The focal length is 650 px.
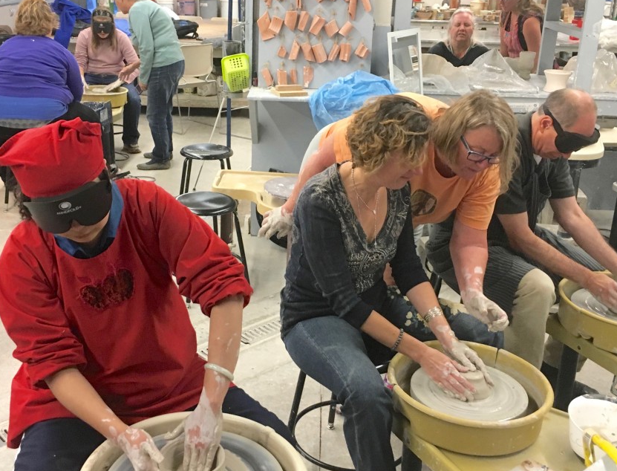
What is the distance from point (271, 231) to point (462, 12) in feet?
8.16

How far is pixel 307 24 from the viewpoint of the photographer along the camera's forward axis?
11.1 feet

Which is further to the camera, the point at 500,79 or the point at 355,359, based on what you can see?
the point at 500,79

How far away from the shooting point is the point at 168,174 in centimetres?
493

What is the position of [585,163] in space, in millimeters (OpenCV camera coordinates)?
(1389, -361, 3314)

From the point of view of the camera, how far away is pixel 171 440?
4.28 ft

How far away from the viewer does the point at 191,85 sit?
20.4ft

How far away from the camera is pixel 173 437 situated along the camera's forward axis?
1315mm

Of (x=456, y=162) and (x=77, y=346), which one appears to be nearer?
(x=77, y=346)

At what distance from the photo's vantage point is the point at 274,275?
11.3ft

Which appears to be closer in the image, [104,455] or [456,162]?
[104,455]

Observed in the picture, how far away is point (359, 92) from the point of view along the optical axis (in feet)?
9.82

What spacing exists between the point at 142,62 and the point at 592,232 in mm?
3565

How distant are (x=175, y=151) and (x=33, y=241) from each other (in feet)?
14.0

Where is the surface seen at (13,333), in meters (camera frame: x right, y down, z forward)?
(-0.62, 0.21, 1.34)

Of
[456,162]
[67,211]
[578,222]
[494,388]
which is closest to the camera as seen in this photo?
[67,211]

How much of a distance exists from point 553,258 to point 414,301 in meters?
0.58

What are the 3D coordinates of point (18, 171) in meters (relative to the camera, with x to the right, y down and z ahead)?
(-0.56, -0.12, 1.23)

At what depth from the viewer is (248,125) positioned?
6.47 meters

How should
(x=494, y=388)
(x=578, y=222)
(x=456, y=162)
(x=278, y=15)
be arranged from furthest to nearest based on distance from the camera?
(x=278, y=15) → (x=578, y=222) → (x=456, y=162) → (x=494, y=388)

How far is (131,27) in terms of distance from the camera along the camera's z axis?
480 cm

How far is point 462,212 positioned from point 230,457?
1.15 meters

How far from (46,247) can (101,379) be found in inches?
12.7
